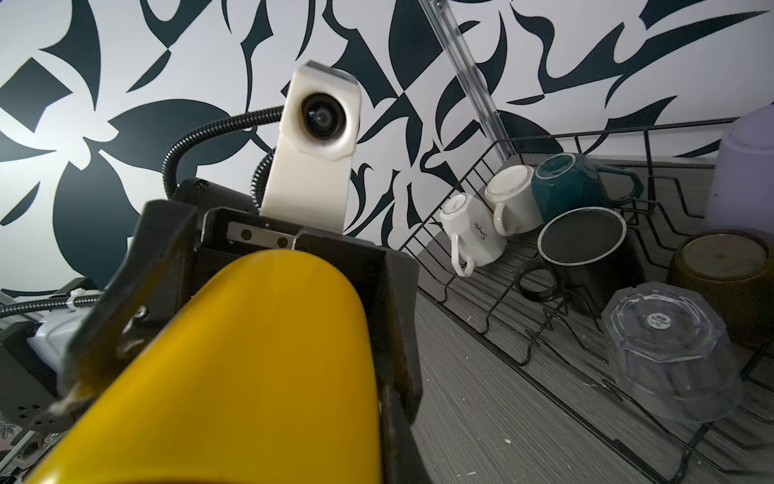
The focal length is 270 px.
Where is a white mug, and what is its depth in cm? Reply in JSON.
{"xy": [466, 215], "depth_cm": 43.9}
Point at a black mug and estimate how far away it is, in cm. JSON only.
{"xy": [587, 253], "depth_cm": 27.1}
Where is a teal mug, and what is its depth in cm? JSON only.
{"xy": [568, 187], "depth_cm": 33.9}
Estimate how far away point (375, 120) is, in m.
0.616
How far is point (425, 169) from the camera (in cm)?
68.5
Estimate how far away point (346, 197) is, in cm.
15.5
